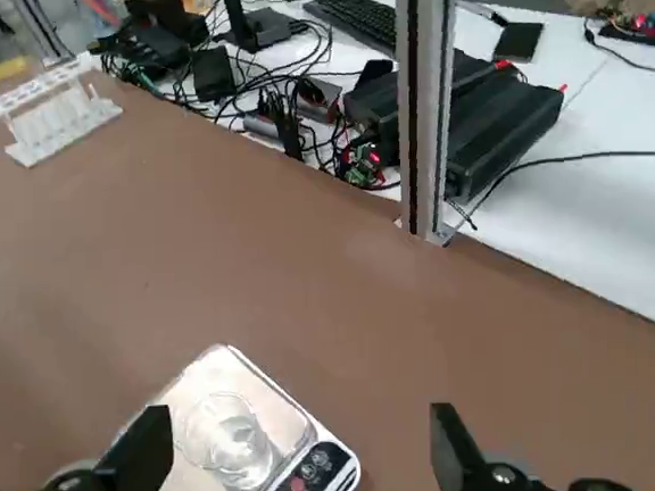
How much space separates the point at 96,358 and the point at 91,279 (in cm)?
13.7

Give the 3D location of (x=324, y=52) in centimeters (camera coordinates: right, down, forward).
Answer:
(-0.6, -43.7, 100.1)

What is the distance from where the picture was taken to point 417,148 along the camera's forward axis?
475 millimetres

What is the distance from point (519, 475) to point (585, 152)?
2.240 feet

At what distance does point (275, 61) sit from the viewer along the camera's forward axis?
3.293ft

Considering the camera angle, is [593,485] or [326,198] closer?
[593,485]

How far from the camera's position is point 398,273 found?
54.1 centimetres

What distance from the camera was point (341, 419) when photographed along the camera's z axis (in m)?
0.43

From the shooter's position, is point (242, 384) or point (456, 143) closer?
point (242, 384)

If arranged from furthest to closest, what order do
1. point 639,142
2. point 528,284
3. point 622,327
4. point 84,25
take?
point 84,25, point 639,142, point 528,284, point 622,327

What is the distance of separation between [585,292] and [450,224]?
0.18 m

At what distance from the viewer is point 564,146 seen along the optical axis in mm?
670

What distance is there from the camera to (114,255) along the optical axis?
637 millimetres

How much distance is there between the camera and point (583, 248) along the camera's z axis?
538mm

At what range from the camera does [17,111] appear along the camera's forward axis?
83.7 centimetres

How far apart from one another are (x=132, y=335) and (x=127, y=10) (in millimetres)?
961

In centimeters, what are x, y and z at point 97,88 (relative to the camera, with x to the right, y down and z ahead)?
(-53.6, -36.7, 102.4)

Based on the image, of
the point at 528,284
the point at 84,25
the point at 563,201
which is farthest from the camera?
the point at 84,25

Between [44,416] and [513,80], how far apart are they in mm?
790

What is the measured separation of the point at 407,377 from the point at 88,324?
0.40 m

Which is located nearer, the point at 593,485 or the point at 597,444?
the point at 593,485

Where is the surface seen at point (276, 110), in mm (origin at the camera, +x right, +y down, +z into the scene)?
(-84, -225, 740)

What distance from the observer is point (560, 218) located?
1.889ft
